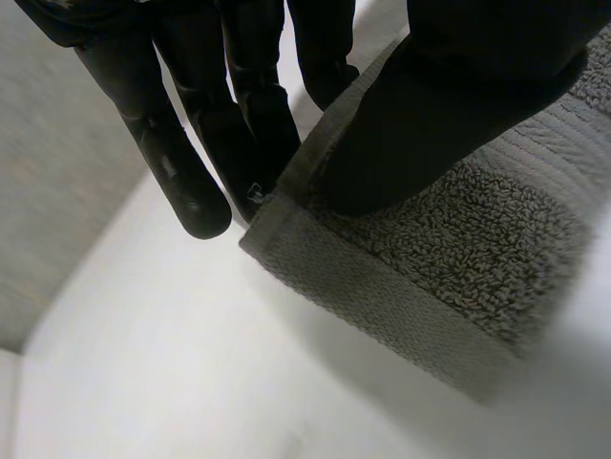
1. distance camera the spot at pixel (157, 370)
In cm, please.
29.9 centimetres
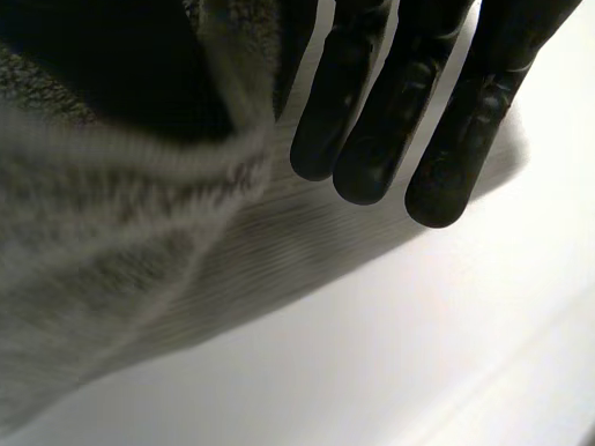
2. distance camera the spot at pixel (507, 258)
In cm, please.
30.3 centimetres
